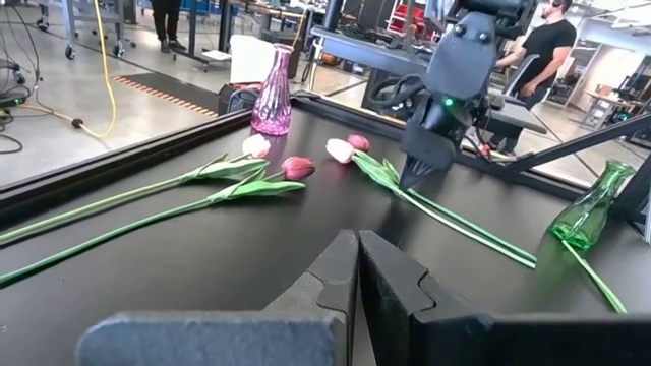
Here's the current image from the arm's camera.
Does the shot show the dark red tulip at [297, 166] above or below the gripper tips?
Above.
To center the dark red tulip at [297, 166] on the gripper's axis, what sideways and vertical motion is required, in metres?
Left: 0.052 m, down: 0.068 m.
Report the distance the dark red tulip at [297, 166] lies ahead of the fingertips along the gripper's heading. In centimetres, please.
Roughly 32.2 cm.
